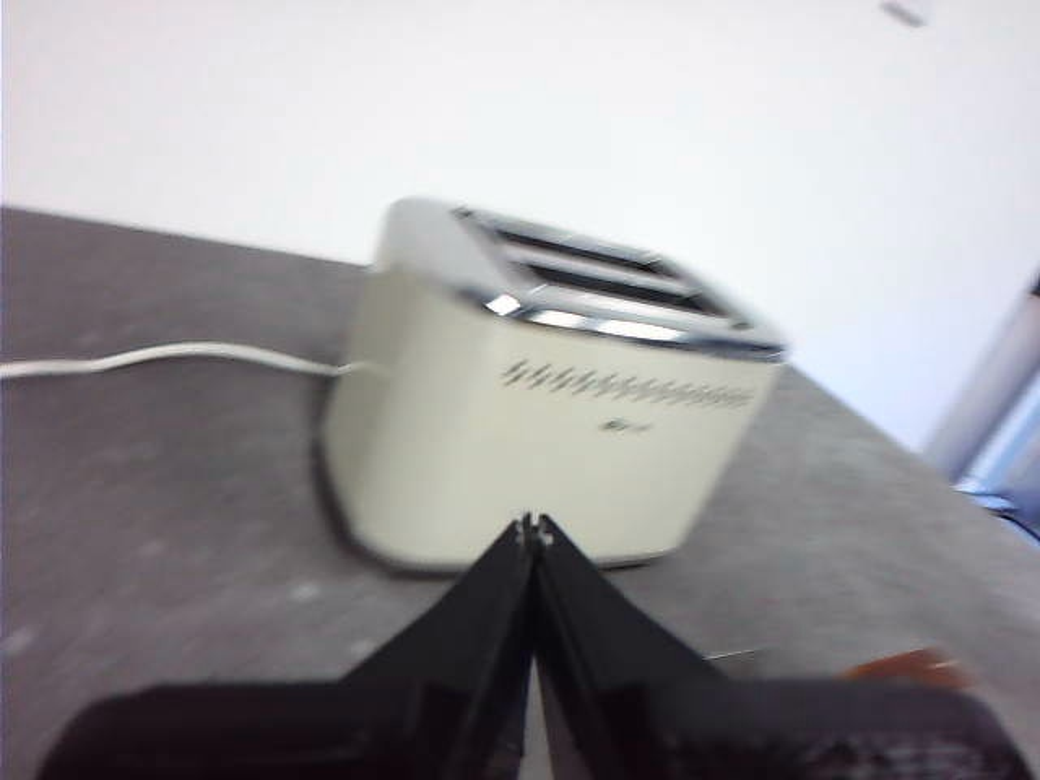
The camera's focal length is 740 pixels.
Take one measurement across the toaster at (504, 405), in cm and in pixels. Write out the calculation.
Physical size ≈ 24.5 cm
Edge pixels: (342, 365), (726, 461)
Size in the image = √((726 − 342)² + (461 − 365)²) = 396 px
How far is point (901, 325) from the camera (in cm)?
134.8
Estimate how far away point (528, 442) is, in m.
0.383
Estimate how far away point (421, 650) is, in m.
0.085
